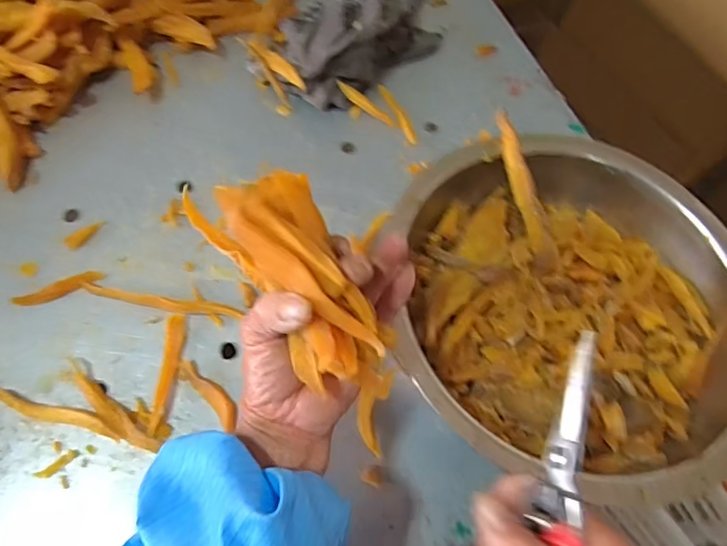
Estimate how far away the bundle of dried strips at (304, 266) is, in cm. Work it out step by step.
Edges: (186, 186), (374, 454)
Actual span ≈ 18.4 cm
Apparent span = √((374 - 186)² + (454 - 186)²) = 327 px
Focal length ≈ 530 px
Distance from the camera = focal length · actual span / apparent span = 530 · 18.4 / 327 = 29.8 cm
